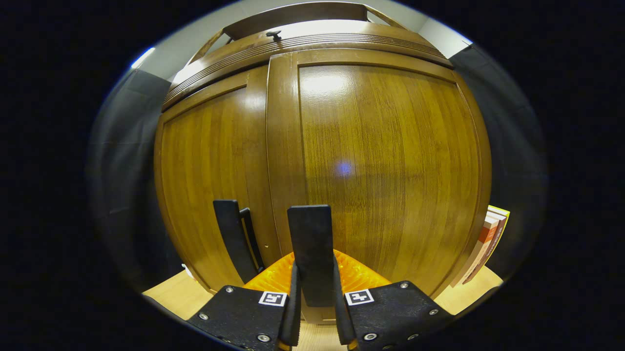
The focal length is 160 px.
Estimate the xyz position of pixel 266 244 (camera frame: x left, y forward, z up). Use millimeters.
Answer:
(53, 155, -84)

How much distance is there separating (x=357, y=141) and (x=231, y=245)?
17.2 centimetres

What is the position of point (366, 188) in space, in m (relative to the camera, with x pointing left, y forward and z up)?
(-0.051, 0.144, -0.011)

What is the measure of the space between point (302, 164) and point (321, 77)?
11.1 centimetres

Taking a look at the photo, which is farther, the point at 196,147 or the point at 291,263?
the point at 196,147

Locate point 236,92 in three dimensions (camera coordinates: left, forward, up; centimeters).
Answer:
(9.8, 15.1, 12.3)

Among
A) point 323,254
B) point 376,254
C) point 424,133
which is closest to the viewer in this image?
point 323,254

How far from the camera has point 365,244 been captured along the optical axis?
15.0cm

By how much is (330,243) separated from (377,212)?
0.220 ft

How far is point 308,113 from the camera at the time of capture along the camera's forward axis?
0.14m

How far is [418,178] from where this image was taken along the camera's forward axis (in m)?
0.14

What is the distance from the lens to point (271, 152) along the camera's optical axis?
144 mm

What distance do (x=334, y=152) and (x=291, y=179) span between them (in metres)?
0.05

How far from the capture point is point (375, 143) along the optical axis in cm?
13.8

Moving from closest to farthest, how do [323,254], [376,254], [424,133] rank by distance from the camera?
[323,254], [424,133], [376,254]

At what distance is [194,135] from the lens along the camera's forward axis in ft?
0.53

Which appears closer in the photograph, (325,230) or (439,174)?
(325,230)

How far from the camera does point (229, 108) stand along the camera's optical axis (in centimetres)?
15.3

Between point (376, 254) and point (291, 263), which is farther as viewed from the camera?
point (376, 254)

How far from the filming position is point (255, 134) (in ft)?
0.48

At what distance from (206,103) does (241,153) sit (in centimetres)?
11.6

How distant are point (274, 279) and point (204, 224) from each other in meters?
0.15

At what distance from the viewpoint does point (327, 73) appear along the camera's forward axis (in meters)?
0.14
